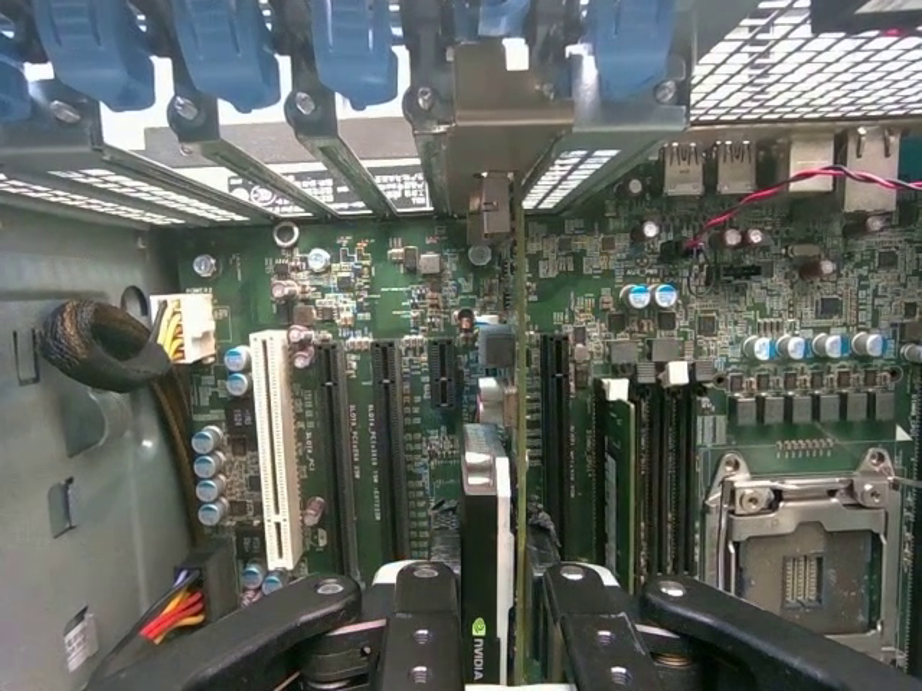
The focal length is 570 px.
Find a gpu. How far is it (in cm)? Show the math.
Position in the image: (489, 553)
Edges: (461, 552), (513, 552)
Span in the image = 513 - 461 = 52 px
Real span ≈ 1.1 cm
Depth = focal length * real span / span in the image = 570 * 1.1 / 52 = 12.1 cm
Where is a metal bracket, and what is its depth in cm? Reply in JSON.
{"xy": [504, 121], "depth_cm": 9.6}
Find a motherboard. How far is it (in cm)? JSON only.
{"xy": [434, 303], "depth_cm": 20.8}
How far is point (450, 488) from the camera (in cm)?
21.5
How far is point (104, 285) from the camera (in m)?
0.17
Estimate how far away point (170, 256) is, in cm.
20.4
